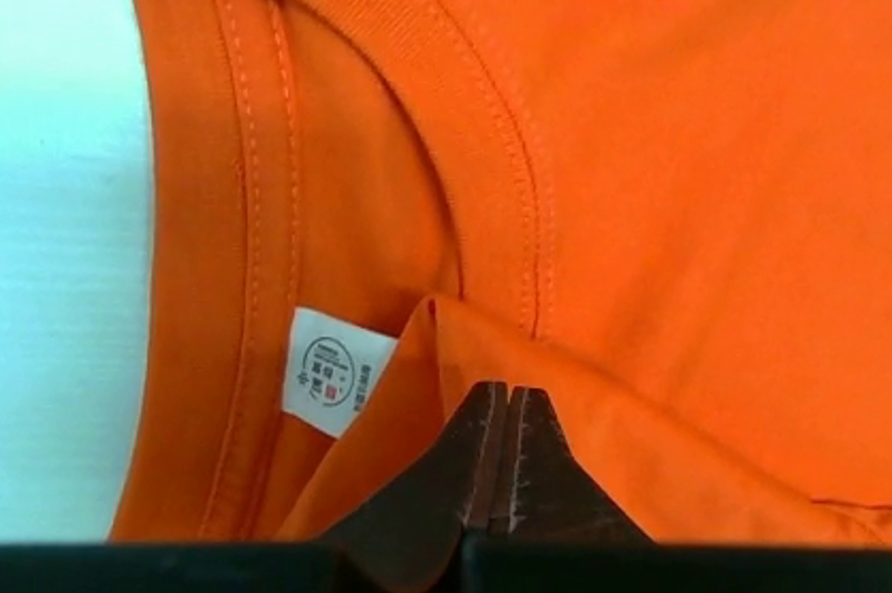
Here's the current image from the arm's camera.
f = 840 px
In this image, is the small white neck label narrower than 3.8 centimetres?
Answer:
yep
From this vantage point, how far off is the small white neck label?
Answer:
18.7 centimetres
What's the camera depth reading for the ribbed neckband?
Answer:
16.8 centimetres
